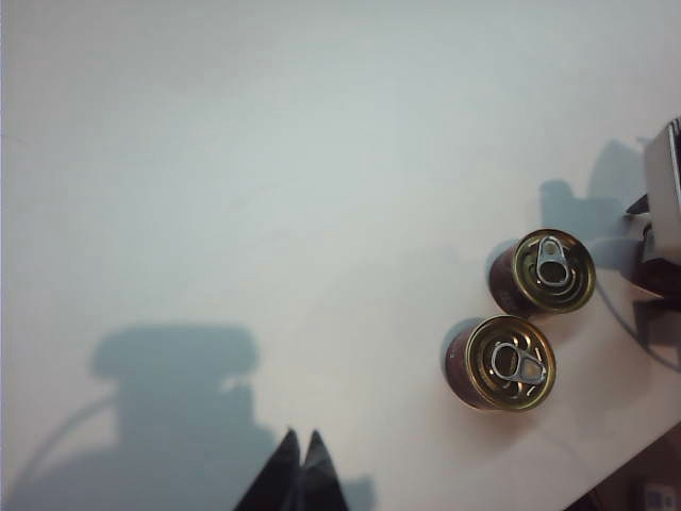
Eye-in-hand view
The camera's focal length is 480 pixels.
width of the can located at (500,362):
0.062 m
the can located at (500,362) camera distance:
0.276 m
